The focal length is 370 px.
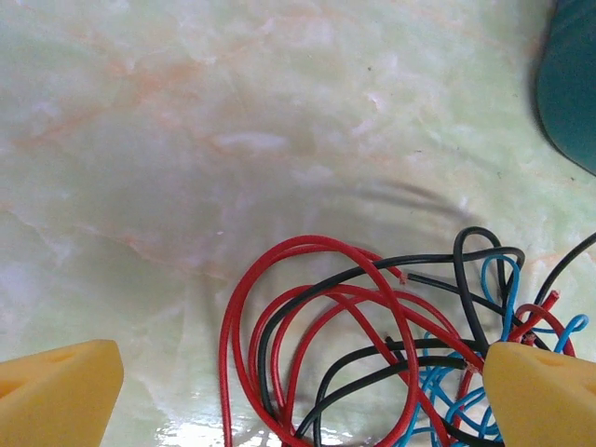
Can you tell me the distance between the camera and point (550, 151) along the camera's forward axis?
0.206 metres

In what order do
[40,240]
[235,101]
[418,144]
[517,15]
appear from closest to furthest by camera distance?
[40,240] → [235,101] → [418,144] → [517,15]

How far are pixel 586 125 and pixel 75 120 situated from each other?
229 millimetres

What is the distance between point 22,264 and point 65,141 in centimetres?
4.8

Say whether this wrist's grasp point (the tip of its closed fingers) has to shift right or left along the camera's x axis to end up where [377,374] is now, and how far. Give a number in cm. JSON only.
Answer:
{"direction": "right", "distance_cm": 3.0}

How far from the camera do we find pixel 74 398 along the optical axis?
0.251 ft

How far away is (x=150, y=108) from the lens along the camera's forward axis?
14.7 centimetres

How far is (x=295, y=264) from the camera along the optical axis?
15.9 cm

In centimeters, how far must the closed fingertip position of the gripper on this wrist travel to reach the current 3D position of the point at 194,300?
6.7

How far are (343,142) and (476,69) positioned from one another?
0.301 feet

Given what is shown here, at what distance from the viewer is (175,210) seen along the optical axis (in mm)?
147

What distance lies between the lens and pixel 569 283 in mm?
203

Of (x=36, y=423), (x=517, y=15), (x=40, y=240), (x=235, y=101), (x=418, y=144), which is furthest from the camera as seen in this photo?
(x=517, y=15)

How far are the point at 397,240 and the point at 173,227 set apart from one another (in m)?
0.101

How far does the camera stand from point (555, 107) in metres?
0.188

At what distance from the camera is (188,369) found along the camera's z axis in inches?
5.67

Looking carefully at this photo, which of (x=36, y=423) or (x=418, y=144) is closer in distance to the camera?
(x=36, y=423)

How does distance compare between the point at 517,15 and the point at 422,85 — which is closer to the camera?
the point at 422,85

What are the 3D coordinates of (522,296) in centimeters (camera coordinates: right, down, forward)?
(12.0, 3.9, 19.3)

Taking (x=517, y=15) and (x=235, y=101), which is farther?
(x=517, y=15)

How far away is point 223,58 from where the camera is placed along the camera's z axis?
15.7 centimetres

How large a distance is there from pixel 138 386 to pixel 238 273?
5.7cm

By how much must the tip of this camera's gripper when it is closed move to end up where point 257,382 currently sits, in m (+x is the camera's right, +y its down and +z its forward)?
(-0.018, 0.035, 0.053)

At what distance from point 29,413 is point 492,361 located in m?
0.100

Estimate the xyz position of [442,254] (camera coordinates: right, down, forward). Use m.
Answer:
(0.067, 0.015, 0.169)

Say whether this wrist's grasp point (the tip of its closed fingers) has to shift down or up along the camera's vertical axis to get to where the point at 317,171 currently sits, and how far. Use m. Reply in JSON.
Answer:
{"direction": "up", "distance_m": 0.053}

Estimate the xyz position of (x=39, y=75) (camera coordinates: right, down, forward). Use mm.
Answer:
(-98, -56, 137)
